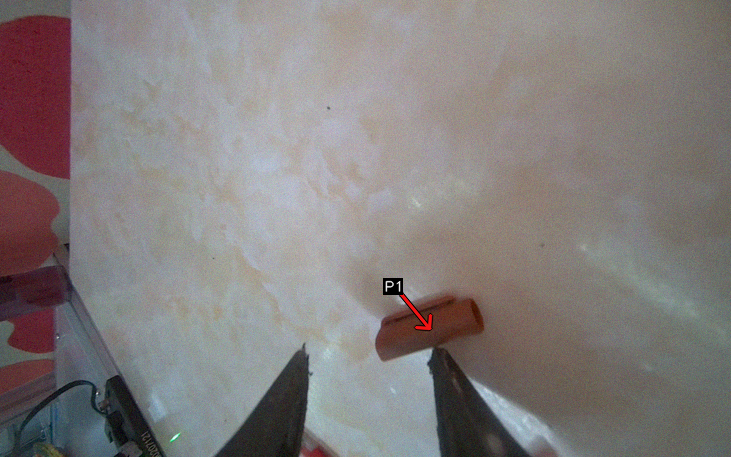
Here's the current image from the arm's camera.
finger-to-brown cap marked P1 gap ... 2.6 cm
